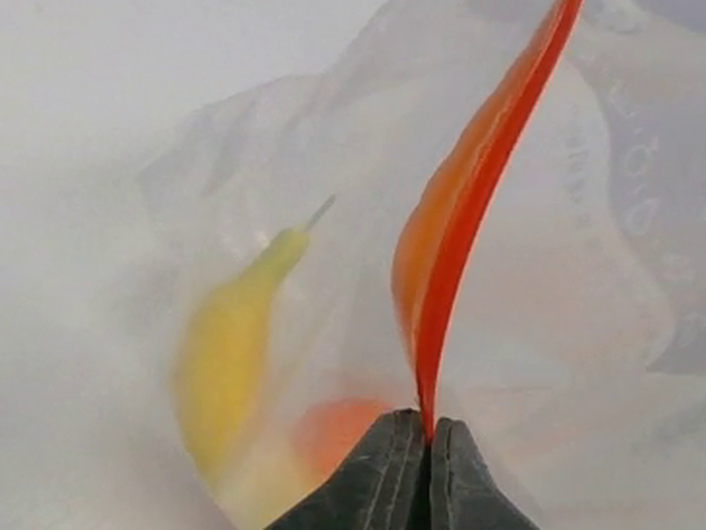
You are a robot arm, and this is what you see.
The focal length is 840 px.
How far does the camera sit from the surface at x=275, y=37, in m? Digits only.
0.535
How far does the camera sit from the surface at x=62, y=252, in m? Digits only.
0.412
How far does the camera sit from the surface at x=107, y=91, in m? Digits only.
0.463
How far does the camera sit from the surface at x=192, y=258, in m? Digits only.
0.441
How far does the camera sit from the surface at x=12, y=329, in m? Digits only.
0.386
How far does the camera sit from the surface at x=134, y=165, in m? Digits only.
0.451
